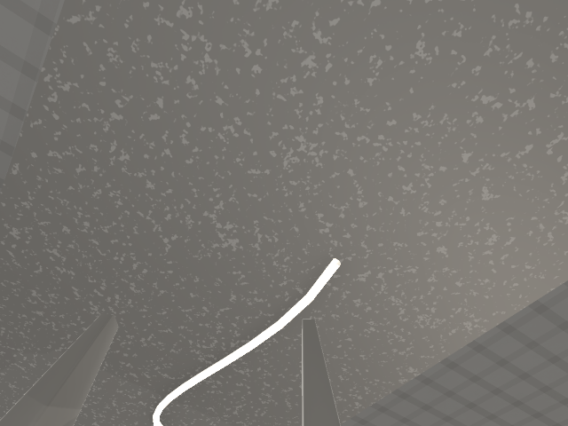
| end effector approach offset of the spot at (346, 37) | 91 mm |
| tool-frame planar end effector move to the spot at (42, 38) | 88 mm left / 75 mm up |
| lateral correction for the spot at (346, 37) | 48 mm right |
| finger alignment to the spot at (541, 376) | 207 mm right / 144 mm down |
| forward gap from fingertips along the tool axis to the spot at (541, 376) | 89 mm |
| the spot at (42, 38) ahead of fingertips along the gripper's pointing direction | 94 mm |
